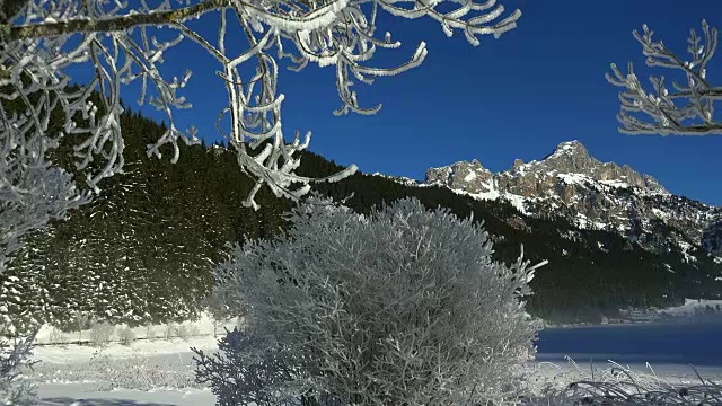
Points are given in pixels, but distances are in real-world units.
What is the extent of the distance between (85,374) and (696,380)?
18.5 m

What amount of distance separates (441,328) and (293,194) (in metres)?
5.29

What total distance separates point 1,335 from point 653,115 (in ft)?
105

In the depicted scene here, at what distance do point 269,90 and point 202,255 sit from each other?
46.2 metres

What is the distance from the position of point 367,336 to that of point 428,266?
1.14 m

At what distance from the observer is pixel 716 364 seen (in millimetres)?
36844

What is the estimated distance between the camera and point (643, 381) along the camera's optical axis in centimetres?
353

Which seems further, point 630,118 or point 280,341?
point 280,341

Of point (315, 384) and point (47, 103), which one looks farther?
point (315, 384)

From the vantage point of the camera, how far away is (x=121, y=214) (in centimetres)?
4209

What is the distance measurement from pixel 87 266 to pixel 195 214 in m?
12.7

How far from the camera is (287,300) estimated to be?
23.7 feet

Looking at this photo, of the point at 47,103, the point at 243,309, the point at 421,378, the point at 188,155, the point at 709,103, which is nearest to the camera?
the point at 47,103

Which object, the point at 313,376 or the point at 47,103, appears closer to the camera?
the point at 47,103

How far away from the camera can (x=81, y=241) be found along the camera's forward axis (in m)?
37.2

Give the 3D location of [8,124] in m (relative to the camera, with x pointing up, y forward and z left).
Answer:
(0.25, 1.87, 1.14)

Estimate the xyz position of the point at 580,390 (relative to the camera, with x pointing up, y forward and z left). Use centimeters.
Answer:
(-93, 286, -108)

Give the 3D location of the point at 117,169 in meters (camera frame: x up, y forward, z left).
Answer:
(0.15, 2.54, 1.06)

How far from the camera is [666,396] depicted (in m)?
2.18

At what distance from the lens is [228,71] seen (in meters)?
1.83

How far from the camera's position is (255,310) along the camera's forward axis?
24.5 ft

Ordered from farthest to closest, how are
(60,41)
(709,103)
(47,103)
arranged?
1. (709,103)
2. (60,41)
3. (47,103)

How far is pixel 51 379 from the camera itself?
1567 centimetres
